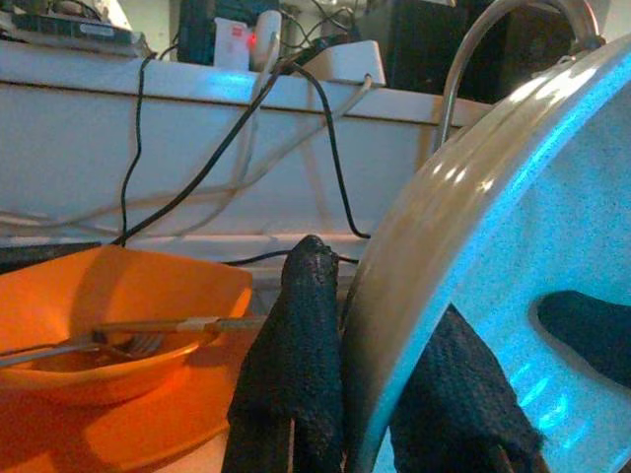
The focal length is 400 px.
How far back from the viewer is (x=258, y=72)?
50.3 centimetres

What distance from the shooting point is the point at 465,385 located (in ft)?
0.193

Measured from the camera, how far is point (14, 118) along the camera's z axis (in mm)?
417

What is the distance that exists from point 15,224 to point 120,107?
17.0cm

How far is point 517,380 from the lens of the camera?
154 millimetres

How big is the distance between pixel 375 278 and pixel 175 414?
23.4 centimetres

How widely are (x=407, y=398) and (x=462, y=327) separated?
0.015 meters

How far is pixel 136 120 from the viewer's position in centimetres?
44.8

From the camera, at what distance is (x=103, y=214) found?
1.522ft

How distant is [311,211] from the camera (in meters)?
0.557

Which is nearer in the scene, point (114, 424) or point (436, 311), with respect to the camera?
point (436, 311)

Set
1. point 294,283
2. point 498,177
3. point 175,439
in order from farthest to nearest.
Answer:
point 175,439
point 294,283
point 498,177

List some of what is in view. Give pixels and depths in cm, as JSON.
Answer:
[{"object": "fork", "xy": [146, 345], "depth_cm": 31.4}]

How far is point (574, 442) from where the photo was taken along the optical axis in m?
0.150

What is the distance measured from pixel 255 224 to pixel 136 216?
0.147m

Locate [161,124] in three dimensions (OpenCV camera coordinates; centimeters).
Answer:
(-18.0, -13.0, 46.0)

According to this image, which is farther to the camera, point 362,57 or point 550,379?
point 362,57

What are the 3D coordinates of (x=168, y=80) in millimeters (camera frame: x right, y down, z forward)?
(-164, -173, 438)
